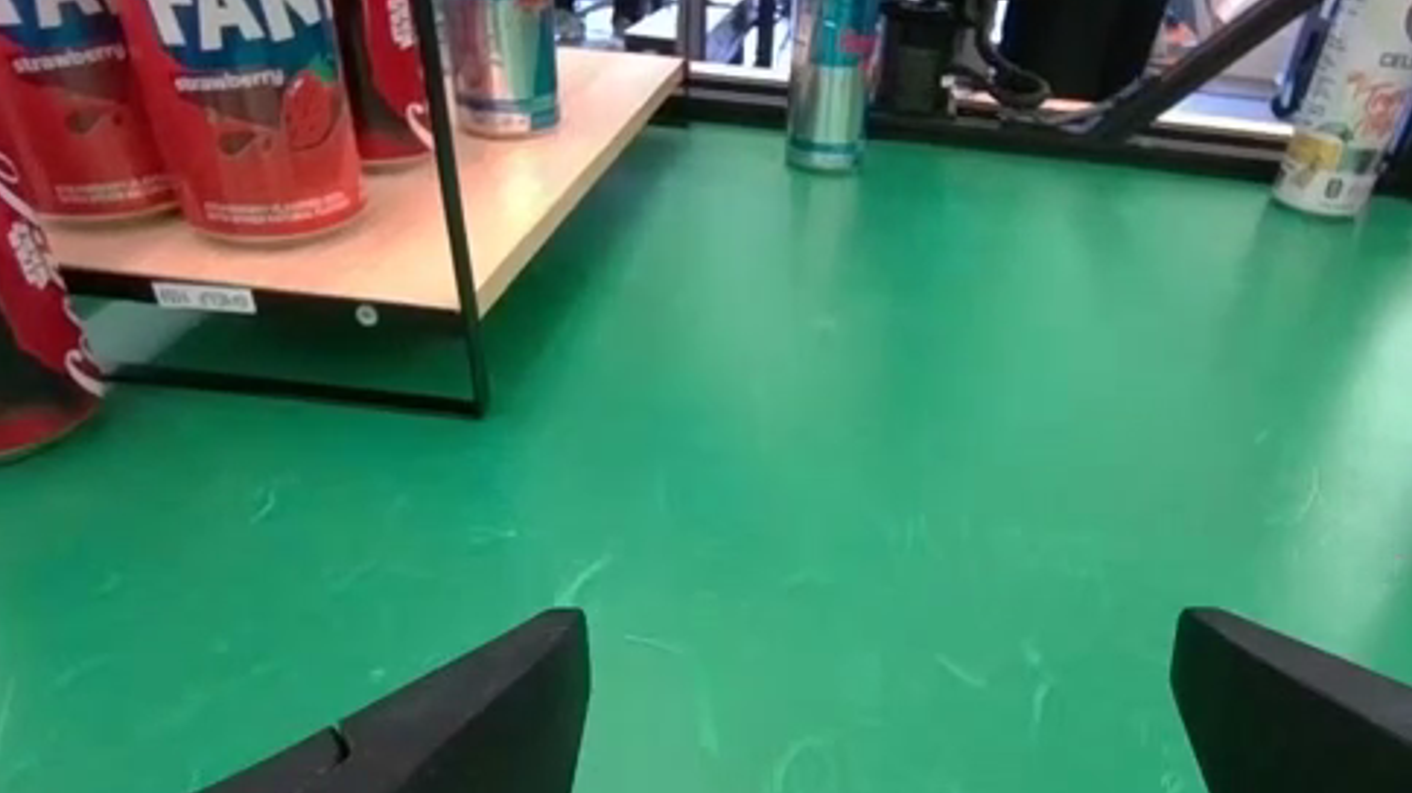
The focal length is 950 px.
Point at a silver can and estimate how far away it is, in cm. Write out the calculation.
Pixel: (835, 13)
Edge pixels: (791, 59), (872, 64)
Apparent size = √((872 − 791)² + (64 − 59)²) = 81 px
Physical size ≈ 5.4 cm
Distance from the camera = focal length × physical size ÷ apparent size = 950 × 5.4 ÷ 81 = 63.3 cm
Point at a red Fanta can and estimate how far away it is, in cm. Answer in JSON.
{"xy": [226, 13], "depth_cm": 30.2}
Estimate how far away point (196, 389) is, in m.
0.365
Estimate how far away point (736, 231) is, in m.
0.547
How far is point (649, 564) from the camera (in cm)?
30.7
